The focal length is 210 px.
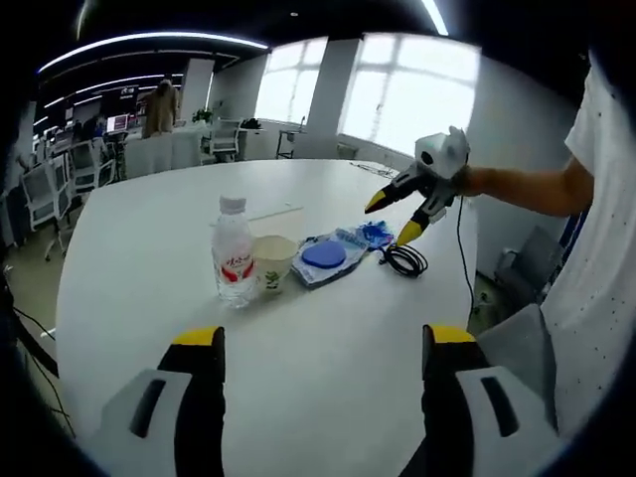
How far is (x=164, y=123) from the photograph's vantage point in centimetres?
161.8

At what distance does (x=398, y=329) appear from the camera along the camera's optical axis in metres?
0.321

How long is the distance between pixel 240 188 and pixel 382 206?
0.552 metres

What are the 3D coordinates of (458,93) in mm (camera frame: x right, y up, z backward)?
(1556, 1644, -1613)

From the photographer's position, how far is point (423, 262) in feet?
1.735

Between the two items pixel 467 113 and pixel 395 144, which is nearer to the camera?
pixel 467 113

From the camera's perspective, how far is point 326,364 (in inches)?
9.73

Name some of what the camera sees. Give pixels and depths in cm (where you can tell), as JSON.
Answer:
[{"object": "coiled black cable", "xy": [403, 259]}, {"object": "round white table", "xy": [139, 299]}, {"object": "white paper cup", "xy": [274, 261], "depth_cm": 29.7}]

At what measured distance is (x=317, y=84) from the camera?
2723mm

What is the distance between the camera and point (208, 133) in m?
2.586

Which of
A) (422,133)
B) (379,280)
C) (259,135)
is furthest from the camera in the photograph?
(259,135)

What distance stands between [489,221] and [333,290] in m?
2.344

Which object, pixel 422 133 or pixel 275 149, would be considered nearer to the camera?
pixel 422 133

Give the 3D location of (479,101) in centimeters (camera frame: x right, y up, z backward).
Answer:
(169.5, 146.4, -143.5)

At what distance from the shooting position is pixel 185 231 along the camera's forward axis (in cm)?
42.2

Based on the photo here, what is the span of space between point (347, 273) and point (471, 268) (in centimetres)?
46.2

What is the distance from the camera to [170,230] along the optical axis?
0.407 metres

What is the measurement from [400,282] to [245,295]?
1.064ft
